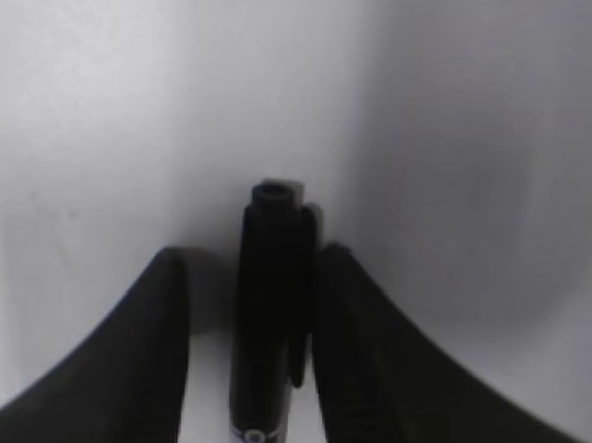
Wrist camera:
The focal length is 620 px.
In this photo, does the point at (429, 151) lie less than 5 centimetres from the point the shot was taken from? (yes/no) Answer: no
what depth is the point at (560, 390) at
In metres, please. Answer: 0.131 metres
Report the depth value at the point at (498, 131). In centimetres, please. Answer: 10.6 centimetres
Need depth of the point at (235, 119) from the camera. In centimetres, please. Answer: 10.2 centimetres
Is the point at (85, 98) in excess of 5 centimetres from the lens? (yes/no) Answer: yes
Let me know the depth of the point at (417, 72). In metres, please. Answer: 0.100 metres
